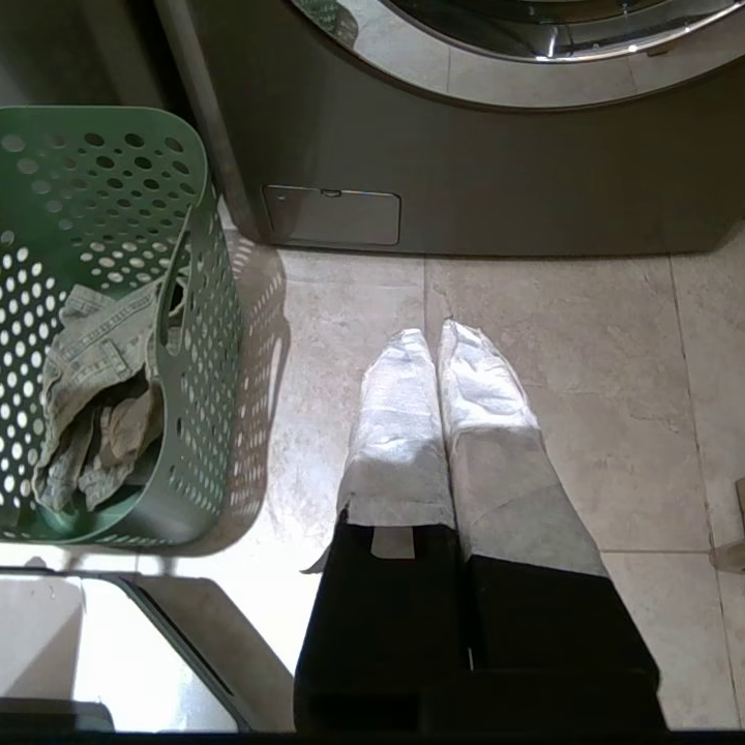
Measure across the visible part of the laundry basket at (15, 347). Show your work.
True span: about 46.1 cm
Edges: (6, 538), (27, 107)
Span in pixels = sqrt((27 - 6)^2 + (538 - 107)^2) = 432 px
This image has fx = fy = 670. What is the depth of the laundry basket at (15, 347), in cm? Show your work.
Depth = focal length * true span / span in pixels = 670 * 46.1 / 432 = 71.5 cm
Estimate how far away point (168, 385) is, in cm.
53.9
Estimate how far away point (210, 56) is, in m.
0.638
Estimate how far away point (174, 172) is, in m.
0.702
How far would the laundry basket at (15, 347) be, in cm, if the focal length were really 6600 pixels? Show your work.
Depth = focal length * true span / span in pixels = 6600 * 46.1 / 432 = 704.3 cm
